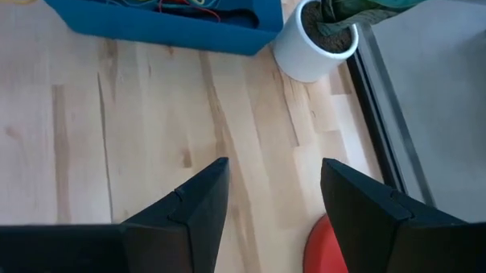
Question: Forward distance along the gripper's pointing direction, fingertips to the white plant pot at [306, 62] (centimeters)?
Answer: 25.7 cm

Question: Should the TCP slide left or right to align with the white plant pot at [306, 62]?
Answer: right

